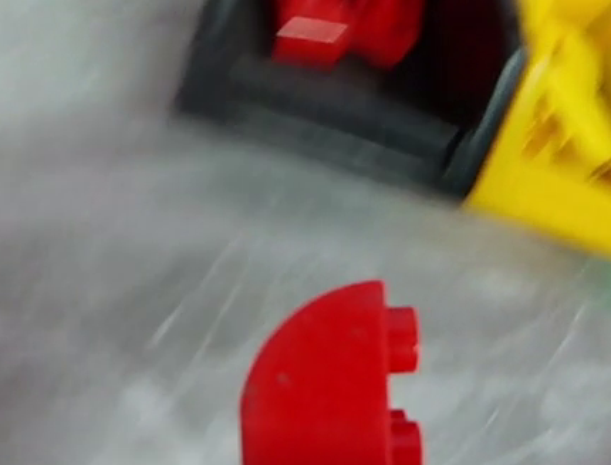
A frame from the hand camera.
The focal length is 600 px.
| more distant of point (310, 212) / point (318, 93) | Point (310, 212). |
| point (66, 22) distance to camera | 231 mm. |
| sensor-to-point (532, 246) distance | 279 mm. |
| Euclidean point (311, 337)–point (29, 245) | 150 mm. |
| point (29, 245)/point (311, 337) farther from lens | Point (29, 245). |
